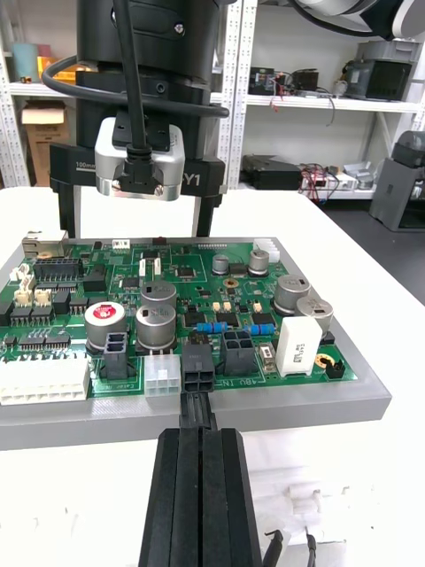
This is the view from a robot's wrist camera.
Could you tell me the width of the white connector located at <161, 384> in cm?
1.4 cm

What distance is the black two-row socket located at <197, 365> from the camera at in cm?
13.7 cm

